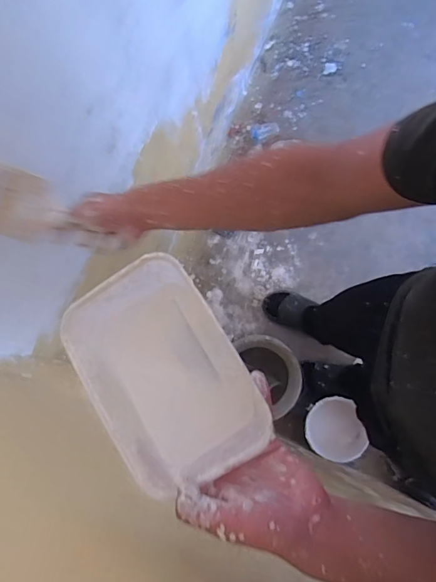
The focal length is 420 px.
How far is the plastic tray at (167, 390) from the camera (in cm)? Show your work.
Opposite edges: (109, 278), (221, 476)
Physical size ≈ 18.5 cm
Size in pixels = sqrt((221 - 109)^2 + (476 - 278)^2) = 227 px
Depth = focal length * physical size / size in pixels = 420 * 18.5 / 227 = 34.2 cm
